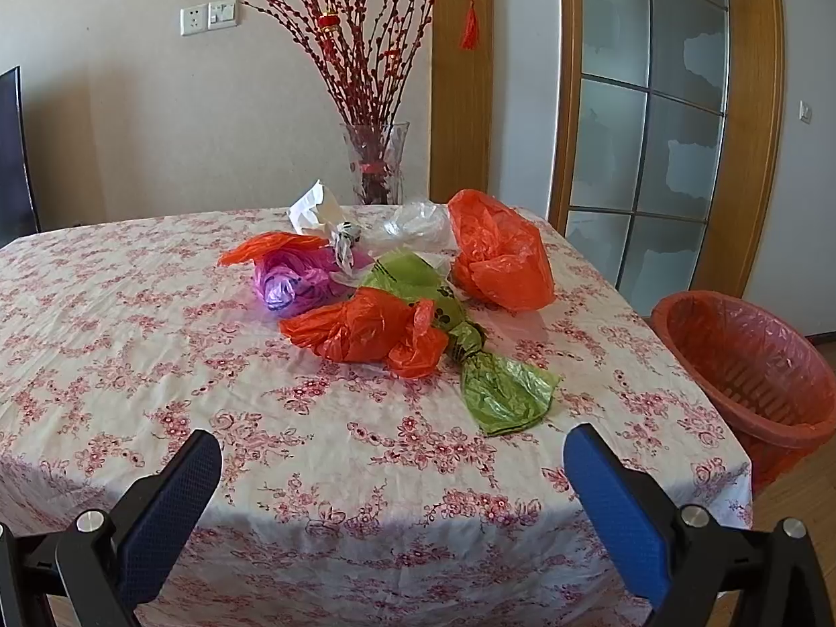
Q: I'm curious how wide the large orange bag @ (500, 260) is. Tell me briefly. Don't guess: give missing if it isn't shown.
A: roughly 8.4 cm
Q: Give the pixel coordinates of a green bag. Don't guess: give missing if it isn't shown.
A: (496, 386)
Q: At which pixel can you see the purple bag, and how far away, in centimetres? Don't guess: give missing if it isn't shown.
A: (288, 282), 34.9 cm
